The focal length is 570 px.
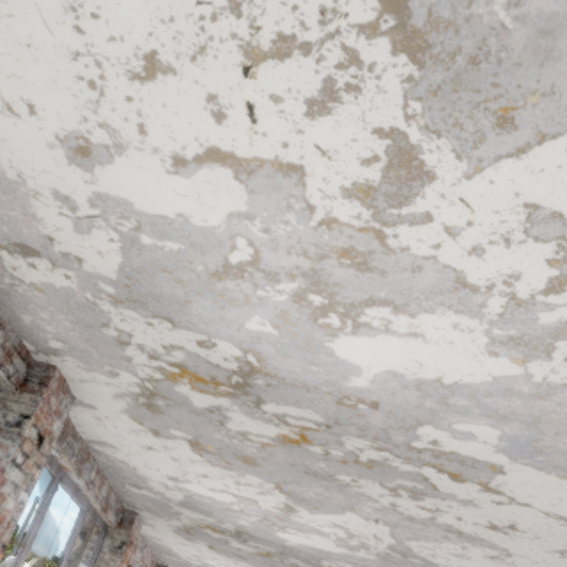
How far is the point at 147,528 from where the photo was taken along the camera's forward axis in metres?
8.62

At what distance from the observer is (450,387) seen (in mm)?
3030

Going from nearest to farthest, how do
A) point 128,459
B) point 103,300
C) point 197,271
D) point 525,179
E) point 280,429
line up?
point 525,179
point 197,271
point 103,300
point 280,429
point 128,459

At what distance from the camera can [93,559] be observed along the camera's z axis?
7.28m

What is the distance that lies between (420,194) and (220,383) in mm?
2093

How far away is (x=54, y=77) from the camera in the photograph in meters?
1.92

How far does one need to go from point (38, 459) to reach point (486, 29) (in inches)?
159

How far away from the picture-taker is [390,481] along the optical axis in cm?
433

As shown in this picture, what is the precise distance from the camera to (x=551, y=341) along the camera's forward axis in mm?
2536

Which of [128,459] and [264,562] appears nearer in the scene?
[128,459]

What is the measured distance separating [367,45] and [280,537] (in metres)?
6.30

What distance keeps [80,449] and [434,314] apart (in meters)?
4.30

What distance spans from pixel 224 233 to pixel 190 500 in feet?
16.1

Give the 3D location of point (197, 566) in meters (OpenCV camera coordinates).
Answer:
(-1.63, 5.20, 10.33)

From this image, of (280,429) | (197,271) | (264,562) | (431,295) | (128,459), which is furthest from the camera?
(264,562)

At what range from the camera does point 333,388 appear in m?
3.35

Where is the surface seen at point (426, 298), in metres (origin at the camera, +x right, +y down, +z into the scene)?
(0.58, 0.06, 2.48)

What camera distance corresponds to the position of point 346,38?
63.6 inches

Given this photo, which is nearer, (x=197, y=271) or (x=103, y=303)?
(x=197, y=271)

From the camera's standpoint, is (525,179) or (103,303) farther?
(103,303)

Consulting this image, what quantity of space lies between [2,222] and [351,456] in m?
2.81

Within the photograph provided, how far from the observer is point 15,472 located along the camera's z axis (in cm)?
378

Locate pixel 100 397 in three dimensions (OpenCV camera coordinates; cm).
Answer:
(-150, 92, 443)
